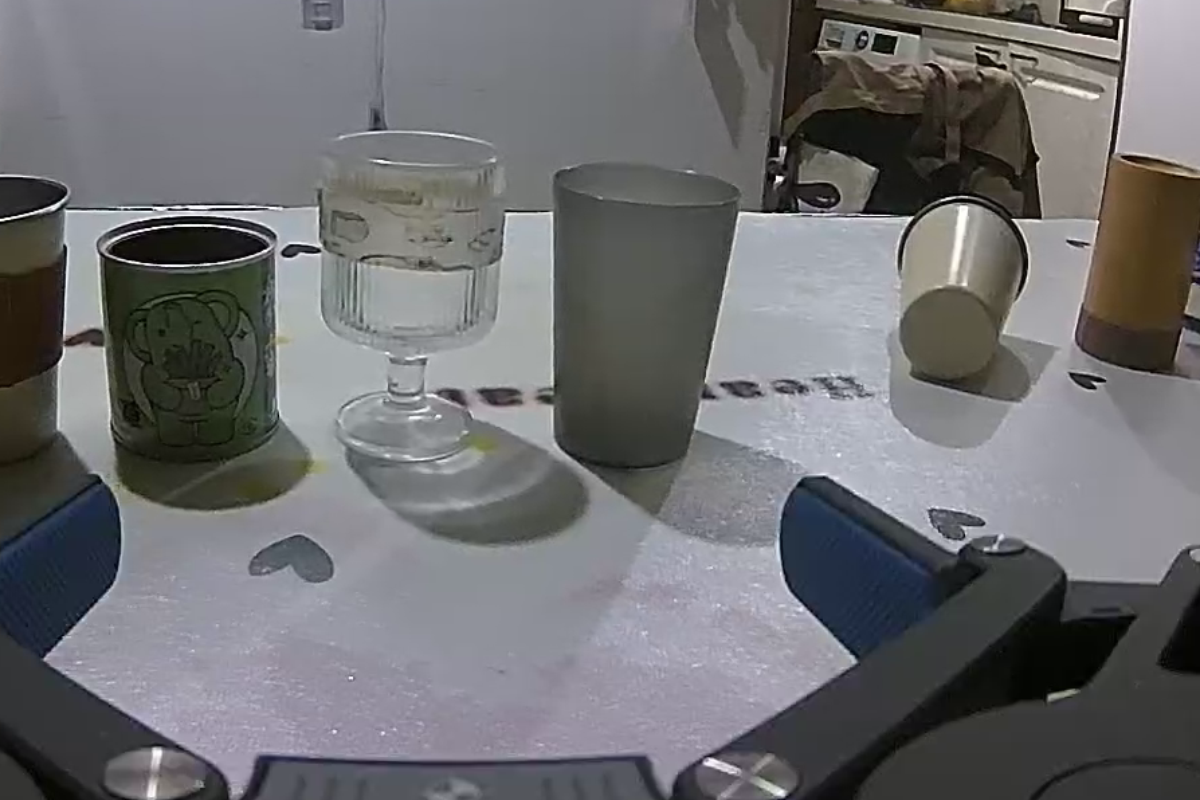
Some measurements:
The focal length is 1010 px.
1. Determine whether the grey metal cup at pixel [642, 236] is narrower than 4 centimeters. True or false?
False.
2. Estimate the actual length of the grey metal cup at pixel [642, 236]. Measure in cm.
12.2
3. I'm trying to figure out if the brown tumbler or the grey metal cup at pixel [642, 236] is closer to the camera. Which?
grey metal cup
